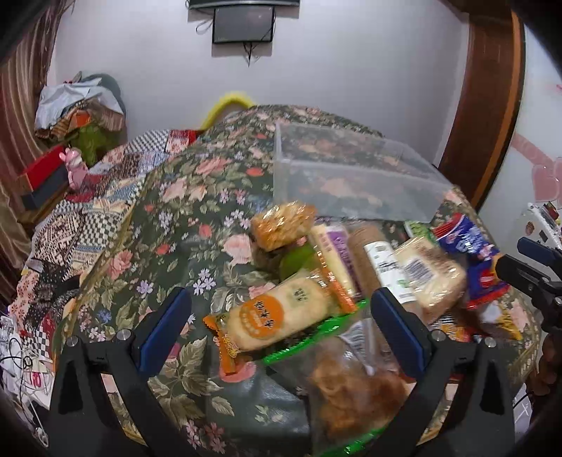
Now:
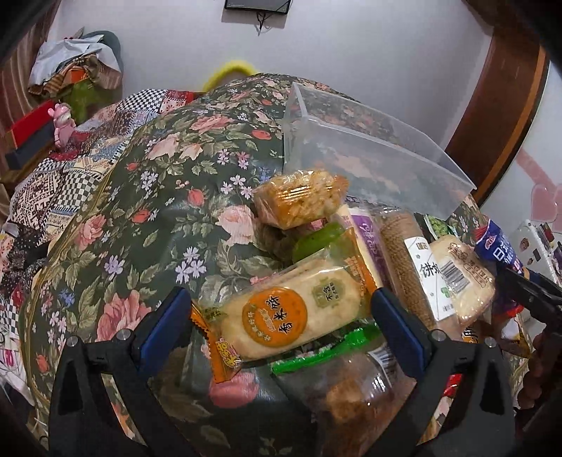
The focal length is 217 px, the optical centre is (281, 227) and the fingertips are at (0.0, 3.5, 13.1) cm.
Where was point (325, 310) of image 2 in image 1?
[297, 308]
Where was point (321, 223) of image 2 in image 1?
[304, 241]
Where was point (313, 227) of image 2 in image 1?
[297, 245]
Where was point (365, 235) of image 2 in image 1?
[339, 247]
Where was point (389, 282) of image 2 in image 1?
[357, 282]
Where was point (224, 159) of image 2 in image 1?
[225, 198]
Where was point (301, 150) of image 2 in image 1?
[287, 182]
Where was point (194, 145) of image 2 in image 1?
[199, 188]
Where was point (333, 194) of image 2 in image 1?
[303, 221]
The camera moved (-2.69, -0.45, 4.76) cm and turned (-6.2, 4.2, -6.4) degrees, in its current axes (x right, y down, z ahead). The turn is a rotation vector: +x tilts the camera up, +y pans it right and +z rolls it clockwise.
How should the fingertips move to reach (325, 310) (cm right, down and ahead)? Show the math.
Same point in image 1: (297, 308)
Lens distortion: small
Corrected for the turn = (297, 308) rotated by (6.2, -4.2, 6.4) degrees = (273, 282)
Parallax in x = 273 - 325 = -52 px
Pixels from centre = 273 - 281 = -8 px
Depth = (focal length · move right - pixels from centre · move ahead) / parallax = (217 · (-2.69) - (-8) · 4.76) / (-52) = (-583.73 - (-38.08)) / (-52) = -545.65 / (-52) = 10.5 cm
Right of the camera ≈ 2.3 cm
Down from the camera ≈ 4.3 cm
From the fingertips = (right, down, depth) - fingertips = (2.3, 4.3, 10.5) - (0.0, 3.5, 13.1) = (2.3, 0.8, -2.6) cm
If I closed now, would that point be between the fingertips? maybe
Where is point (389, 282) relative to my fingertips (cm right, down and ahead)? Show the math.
Same point in image 1: (357, 282)
Lens distortion: too large to triangulate
Depth ≈ 13.6 cm
Right of the camera ≈ 7.6 cm
Down from the camera ≈ 3.9 cm
From the fingertips = (right, down, depth) - fingertips = (7.6, 3.9, 13.6) - (0.0, 3.5, 13.1) = (7.6, 0.4, 0.5) cm
If I closed now, would that point be between the fingertips? no
